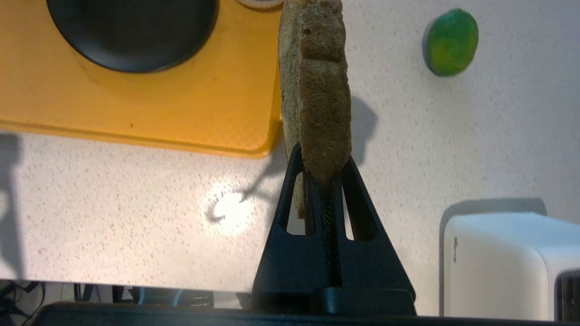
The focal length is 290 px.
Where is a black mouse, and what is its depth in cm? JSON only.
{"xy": [136, 35], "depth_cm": 36.6}
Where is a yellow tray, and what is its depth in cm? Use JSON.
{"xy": [200, 107], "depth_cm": 38.8}
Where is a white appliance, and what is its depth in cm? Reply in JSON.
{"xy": [510, 250], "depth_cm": 30.4}
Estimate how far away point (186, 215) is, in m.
0.39
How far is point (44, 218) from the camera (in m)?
0.37
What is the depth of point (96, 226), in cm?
37.9
